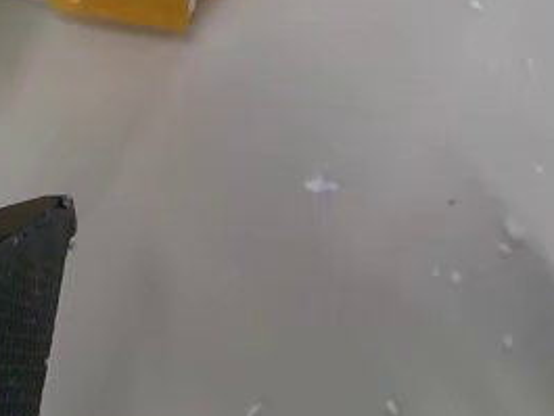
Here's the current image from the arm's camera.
Of the surface at x=191, y=19 and the surface at x=299, y=387, the more distant from the viewpoint is the surface at x=191, y=19.
Measured from the camera, the surface at x=467, y=253 is 16.0 centimeters away.
The surface at x=343, y=157 sits 17.3 centimeters from the camera.
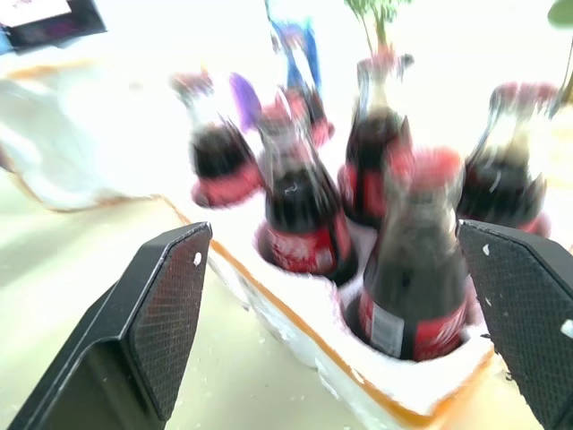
Of the surface at x=542, y=115 and the surface at x=251, y=90, the more distant from the viewpoint is the surface at x=251, y=90.
Measured from the camera, the surface at x=157, y=353 is 6.6 centimeters away.
The surface at x=295, y=126 sits 18.4 centimeters from the camera.
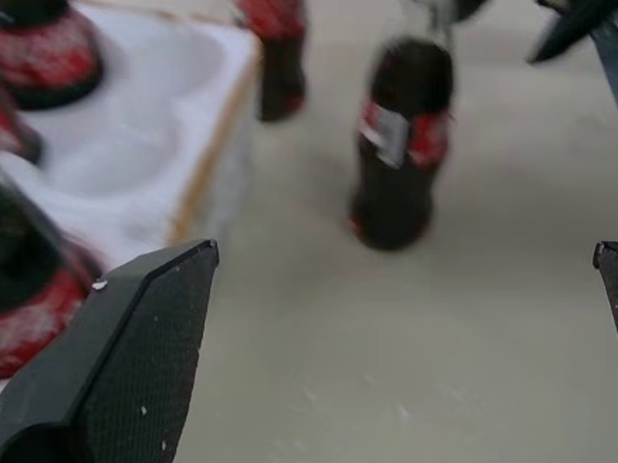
Of the surface at x=38, y=68 and the surface at x=24, y=353, the more distant from the viewpoint is the surface at x=38, y=68.
Measured from the camera, the surface at x=127, y=96 is 33.9 centimeters away.
The surface at x=459, y=250 sits 35.8 centimeters from the camera.
